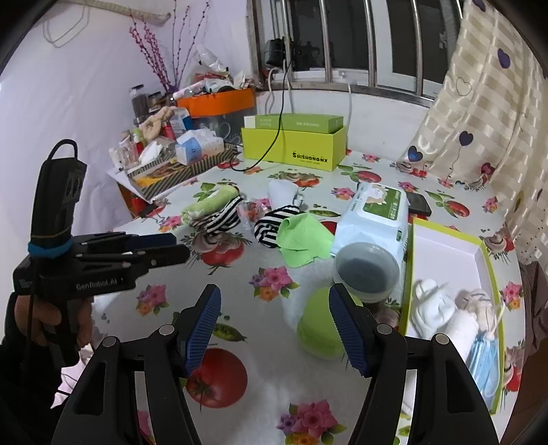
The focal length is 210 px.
The distance from pixel (425, 302) to the green cloth located at (301, 239) is 18 cm.
Between the floral table located at (260, 342) and the green roll located at (209, 203), the one that comes first in depth is the floral table.
Looking through the camera, the green cloth located at (301, 239) is about 30 cm away.
The green roll located at (209, 203) lies at a distance from the dark-lidded jar located at (138, 103) of about 93 cm.
By my estimate, the dark-lidded jar located at (138, 103) is 76 cm from the camera.
Of pixel (104, 160) and pixel (139, 344), the camera is closer to pixel (139, 344).
